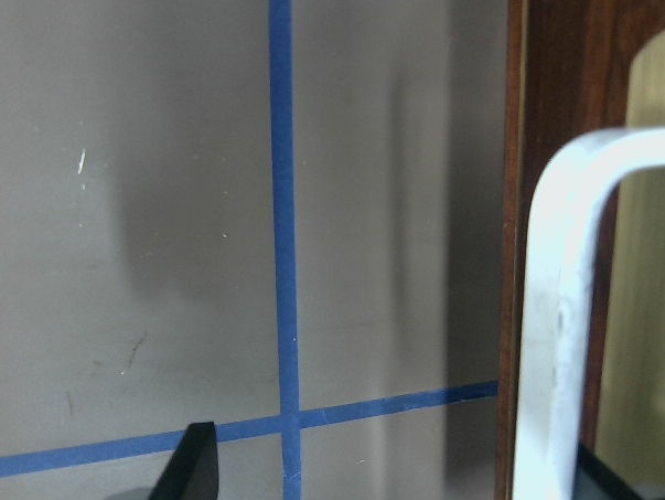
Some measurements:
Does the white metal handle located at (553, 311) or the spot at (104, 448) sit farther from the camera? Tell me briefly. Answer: The spot at (104, 448) lies farther out.
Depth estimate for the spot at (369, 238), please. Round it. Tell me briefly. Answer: 26 centimeters from the camera.
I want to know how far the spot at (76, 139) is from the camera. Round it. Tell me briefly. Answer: 21 centimeters, roughly.
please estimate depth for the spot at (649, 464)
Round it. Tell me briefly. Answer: About 17 centimeters from the camera.
